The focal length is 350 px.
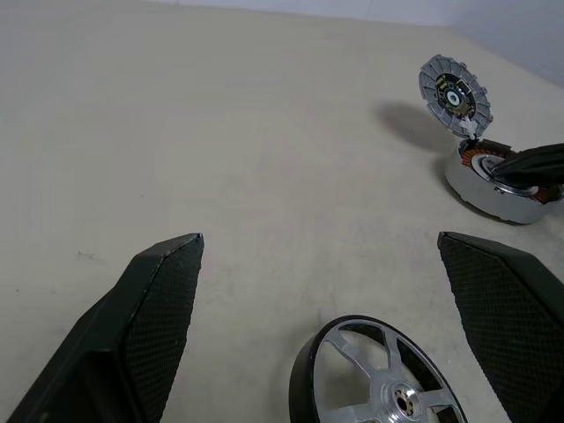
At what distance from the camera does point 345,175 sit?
0.875 ft

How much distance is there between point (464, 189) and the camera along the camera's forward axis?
276mm

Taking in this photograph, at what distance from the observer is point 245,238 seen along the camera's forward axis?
7.81 inches

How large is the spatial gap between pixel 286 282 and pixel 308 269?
1.7cm

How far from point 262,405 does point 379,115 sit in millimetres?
297

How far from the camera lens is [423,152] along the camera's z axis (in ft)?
1.037

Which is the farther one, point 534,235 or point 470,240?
point 534,235

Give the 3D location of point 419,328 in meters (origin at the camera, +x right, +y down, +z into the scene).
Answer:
(0.072, 0.061, 0.183)

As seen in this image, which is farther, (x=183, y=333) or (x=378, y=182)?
(x=378, y=182)

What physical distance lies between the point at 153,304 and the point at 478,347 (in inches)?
3.00

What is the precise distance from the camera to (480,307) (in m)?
0.081

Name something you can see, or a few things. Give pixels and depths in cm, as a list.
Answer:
- rotor (378,380): 13.8 cm

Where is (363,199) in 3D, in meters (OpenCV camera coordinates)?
(0.058, -0.009, 0.252)

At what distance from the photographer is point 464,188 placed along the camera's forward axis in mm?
276

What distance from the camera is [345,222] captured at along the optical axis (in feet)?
0.752

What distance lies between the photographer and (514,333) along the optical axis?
69mm

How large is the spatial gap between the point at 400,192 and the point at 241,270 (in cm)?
14.9

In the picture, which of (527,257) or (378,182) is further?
(378,182)
